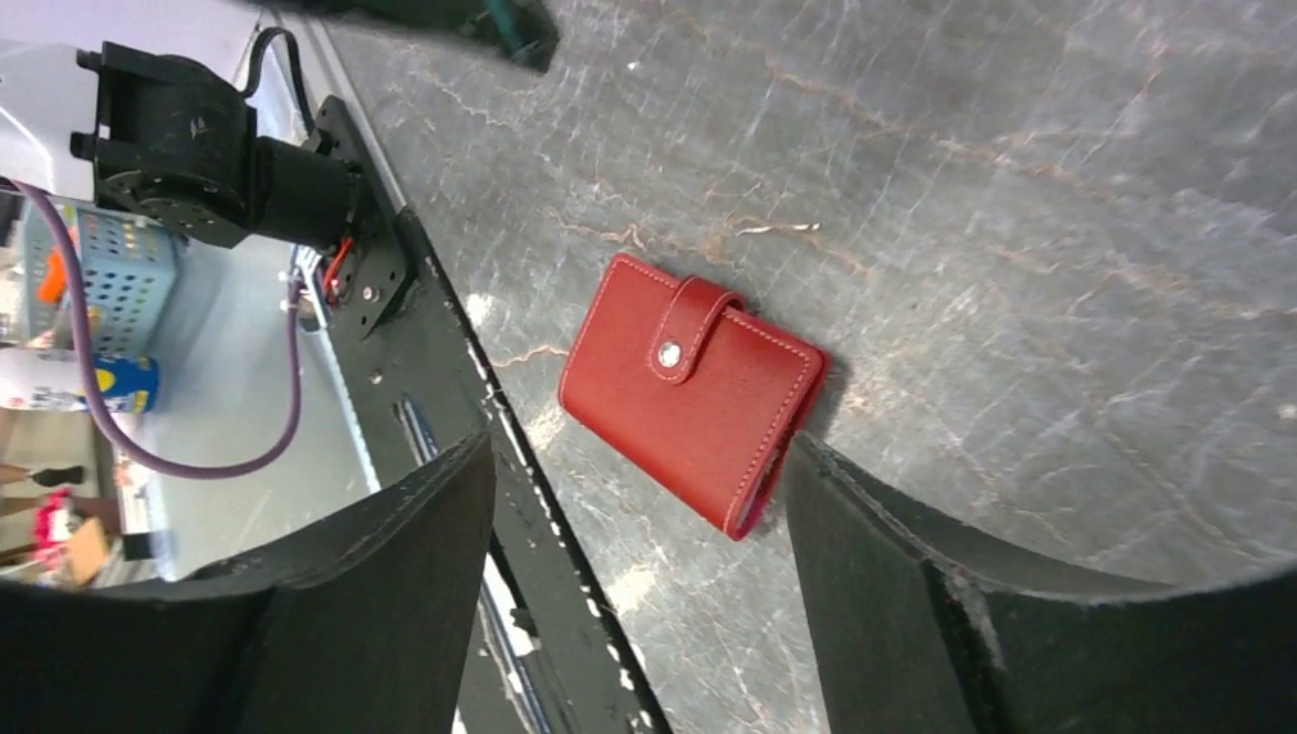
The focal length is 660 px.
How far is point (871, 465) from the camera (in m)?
0.223
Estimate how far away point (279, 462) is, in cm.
50.1
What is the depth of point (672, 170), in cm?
28.9
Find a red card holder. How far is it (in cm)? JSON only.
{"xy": [690, 383], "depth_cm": 25.1}
